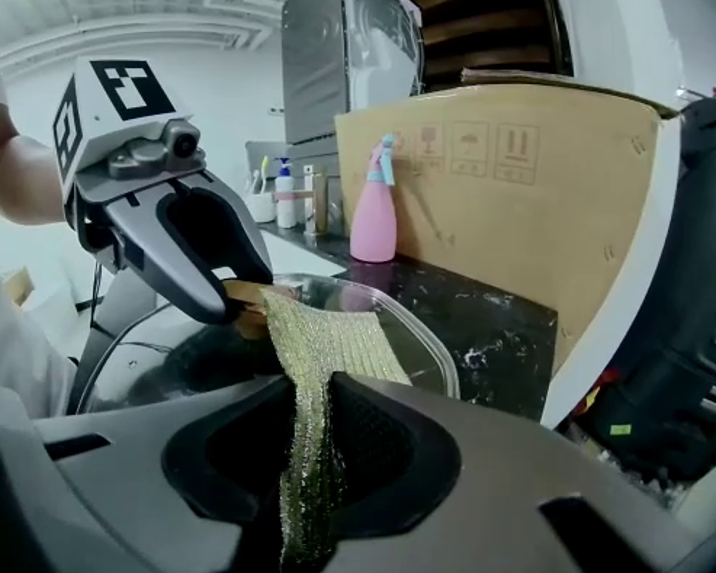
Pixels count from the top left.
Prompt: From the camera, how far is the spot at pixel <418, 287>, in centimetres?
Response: 31.3 centimetres

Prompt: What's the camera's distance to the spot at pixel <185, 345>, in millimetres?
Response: 170 millimetres

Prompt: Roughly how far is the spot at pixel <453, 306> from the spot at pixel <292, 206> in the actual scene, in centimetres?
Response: 50.1 centimetres

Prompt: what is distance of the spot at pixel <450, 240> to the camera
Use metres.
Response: 0.340 metres

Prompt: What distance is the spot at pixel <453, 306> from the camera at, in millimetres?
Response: 272 millimetres

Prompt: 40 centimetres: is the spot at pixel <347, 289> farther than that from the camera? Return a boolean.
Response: False

